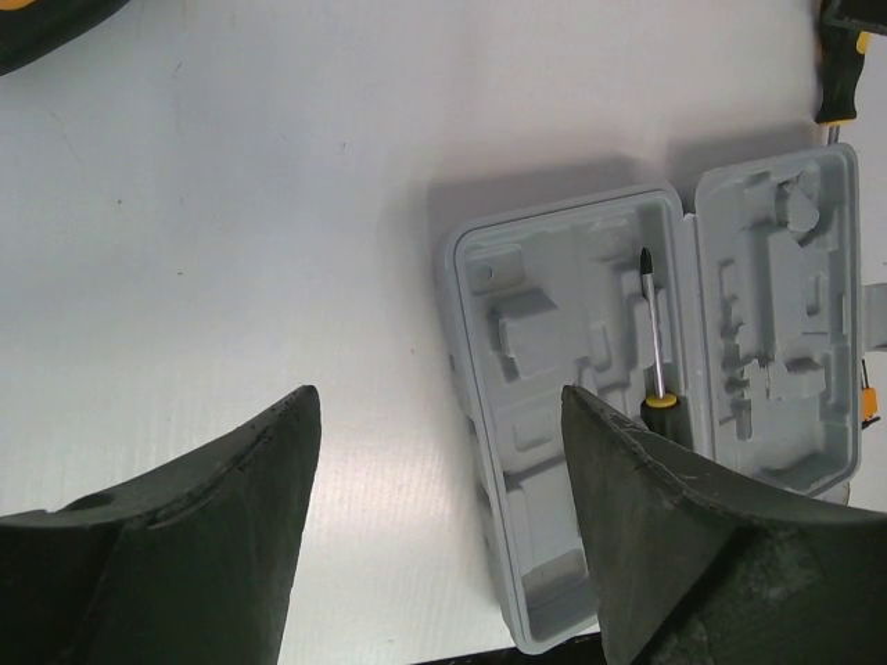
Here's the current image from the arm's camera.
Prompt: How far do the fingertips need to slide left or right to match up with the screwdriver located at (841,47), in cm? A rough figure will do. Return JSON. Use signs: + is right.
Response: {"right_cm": 21}

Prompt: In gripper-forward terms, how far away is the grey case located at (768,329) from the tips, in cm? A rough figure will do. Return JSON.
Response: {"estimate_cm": 11}

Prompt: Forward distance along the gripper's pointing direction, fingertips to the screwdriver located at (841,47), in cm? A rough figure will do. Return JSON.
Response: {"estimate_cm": 22}

